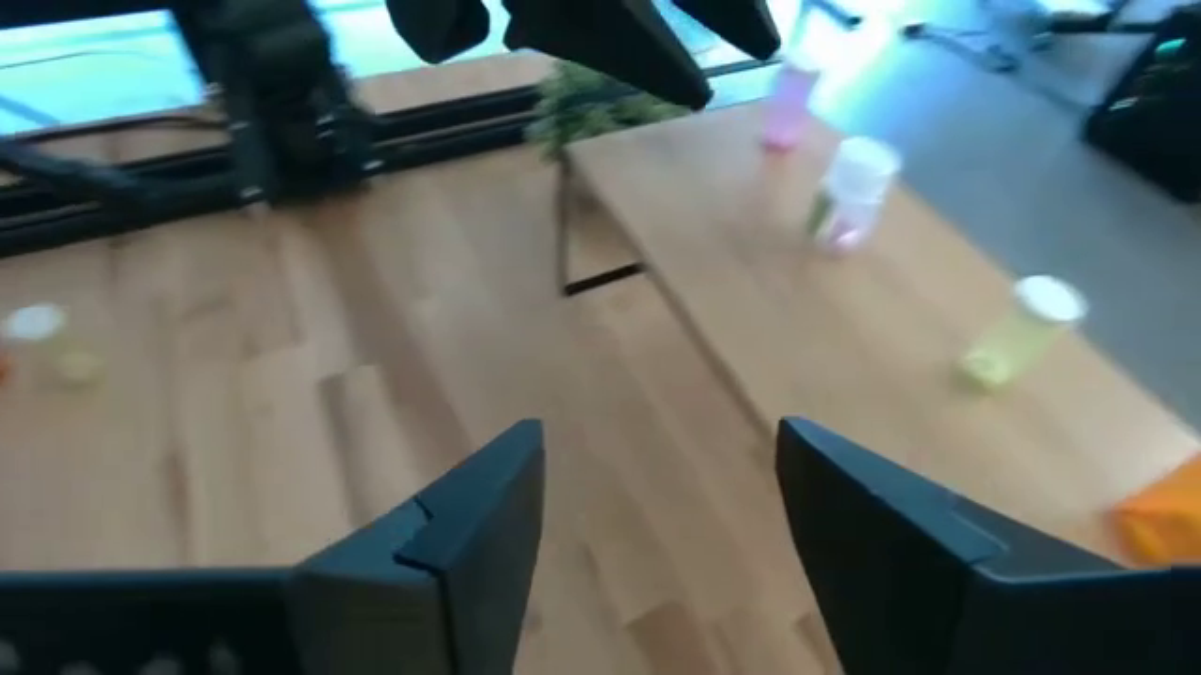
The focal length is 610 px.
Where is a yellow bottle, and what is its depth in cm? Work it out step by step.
Location: (1048, 310)
Edges: (966, 375), (1067, 285)
Size in the image = sqrt((1067 - 966)**2 + (375 - 285)**2) = 135 px
Actual size ~ 6.2 cm
Distance = focal length * actual size / size in the image = 610 * 6.2 / 135 = 28.0 cm
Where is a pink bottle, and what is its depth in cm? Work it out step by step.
Location: (794, 83)
Edges: (777, 151), (799, 60)
Size in the image = sqrt((799 - 777)**2 + (151 - 60)**2) = 94 px
Actual size ~ 6.0 cm
Distance = focal length * actual size / size in the image = 610 * 6.0 / 94 = 38.9 cm
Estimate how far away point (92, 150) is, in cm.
57.6
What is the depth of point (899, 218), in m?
0.383
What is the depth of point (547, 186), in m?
0.600
